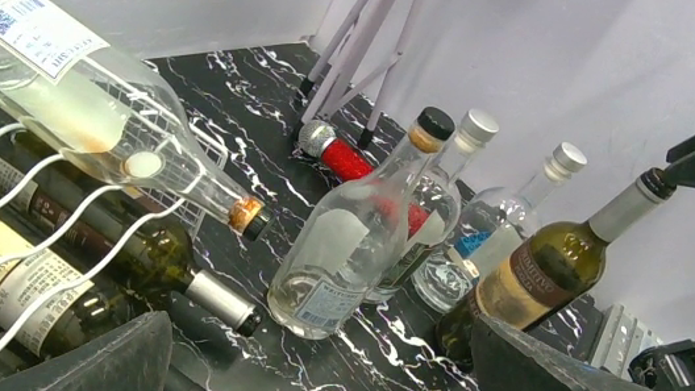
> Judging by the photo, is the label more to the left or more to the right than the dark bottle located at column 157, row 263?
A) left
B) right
A
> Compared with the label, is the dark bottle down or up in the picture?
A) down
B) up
A
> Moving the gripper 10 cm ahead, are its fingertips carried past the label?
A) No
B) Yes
A
